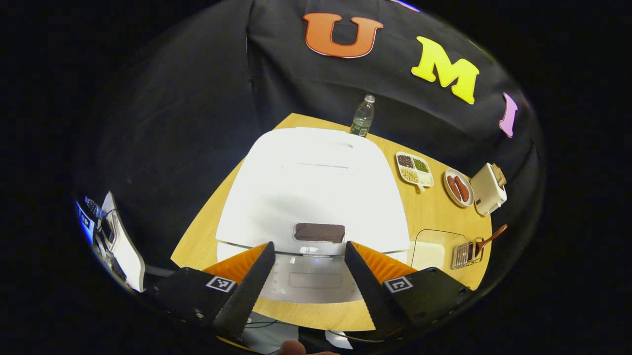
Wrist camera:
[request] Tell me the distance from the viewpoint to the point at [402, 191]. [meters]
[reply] 0.412 meters.
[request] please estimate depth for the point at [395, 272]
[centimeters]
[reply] 8.3 centimeters.
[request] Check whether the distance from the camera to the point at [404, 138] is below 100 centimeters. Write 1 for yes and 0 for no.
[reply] 1
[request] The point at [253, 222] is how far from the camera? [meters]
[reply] 0.152 meters.
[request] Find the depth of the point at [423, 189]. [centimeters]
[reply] 40.4 centimeters.
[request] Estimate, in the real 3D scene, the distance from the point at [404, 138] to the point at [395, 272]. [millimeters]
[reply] 713 millimeters.
